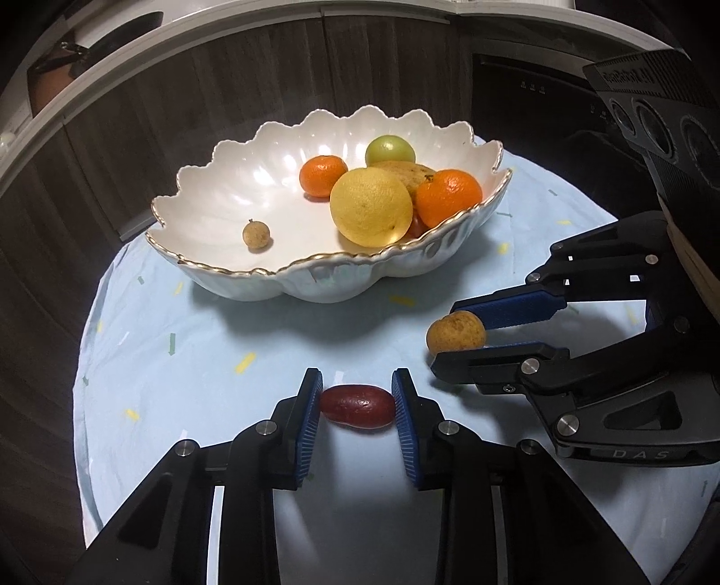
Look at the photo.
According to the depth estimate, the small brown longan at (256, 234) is 0.19 m from the camera.
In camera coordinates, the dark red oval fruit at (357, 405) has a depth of 0.11 m.
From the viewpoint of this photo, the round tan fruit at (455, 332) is 0.12 m away.
